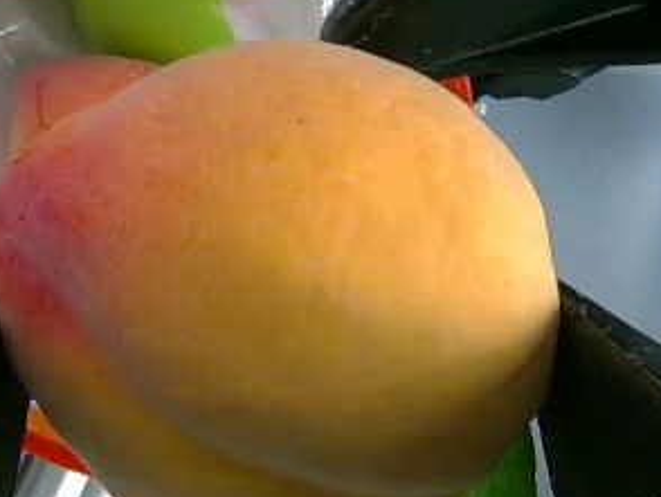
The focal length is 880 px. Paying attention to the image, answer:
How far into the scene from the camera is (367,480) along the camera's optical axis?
10.6cm

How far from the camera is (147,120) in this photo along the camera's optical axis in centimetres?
10.7

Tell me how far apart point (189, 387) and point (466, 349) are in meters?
0.033

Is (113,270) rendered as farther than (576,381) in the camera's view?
No

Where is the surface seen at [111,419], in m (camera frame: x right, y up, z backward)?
(-0.027, -0.021, -0.108)

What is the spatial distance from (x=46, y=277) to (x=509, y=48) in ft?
0.300

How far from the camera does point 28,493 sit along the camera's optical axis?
29.6cm

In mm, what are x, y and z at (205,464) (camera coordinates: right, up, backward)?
(-15, -26, -107)

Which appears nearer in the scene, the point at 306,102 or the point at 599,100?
the point at 306,102

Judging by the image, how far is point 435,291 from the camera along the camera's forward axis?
0.103 metres

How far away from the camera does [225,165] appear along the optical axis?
0.102 metres

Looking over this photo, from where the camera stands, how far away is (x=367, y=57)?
116 millimetres

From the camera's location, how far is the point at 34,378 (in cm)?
11.5

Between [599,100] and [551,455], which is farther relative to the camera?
[599,100]

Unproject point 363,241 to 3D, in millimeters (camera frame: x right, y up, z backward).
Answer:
(4, 1, -101)

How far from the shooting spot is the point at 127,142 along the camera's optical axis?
10.6 centimetres

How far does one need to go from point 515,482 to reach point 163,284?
0.063m

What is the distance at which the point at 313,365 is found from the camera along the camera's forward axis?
10.0 cm

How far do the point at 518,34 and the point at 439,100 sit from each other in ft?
0.153

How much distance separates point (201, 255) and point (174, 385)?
0.051 ft

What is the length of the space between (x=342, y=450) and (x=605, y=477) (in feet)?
0.117

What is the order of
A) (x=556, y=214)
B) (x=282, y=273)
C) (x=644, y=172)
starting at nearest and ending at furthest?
(x=282, y=273), (x=556, y=214), (x=644, y=172)

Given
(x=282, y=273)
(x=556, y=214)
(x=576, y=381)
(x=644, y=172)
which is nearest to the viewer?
(x=282, y=273)
